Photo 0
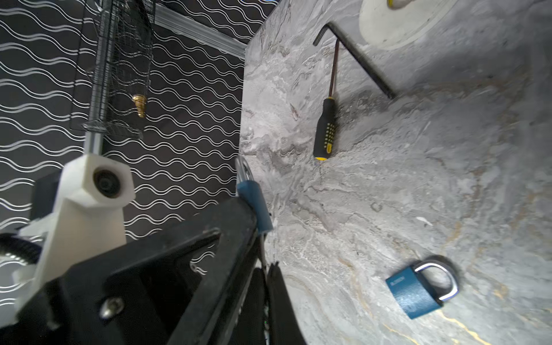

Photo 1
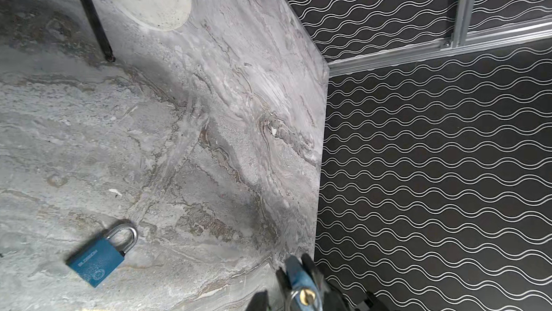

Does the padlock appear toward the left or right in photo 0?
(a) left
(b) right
b

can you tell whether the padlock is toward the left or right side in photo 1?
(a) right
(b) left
b

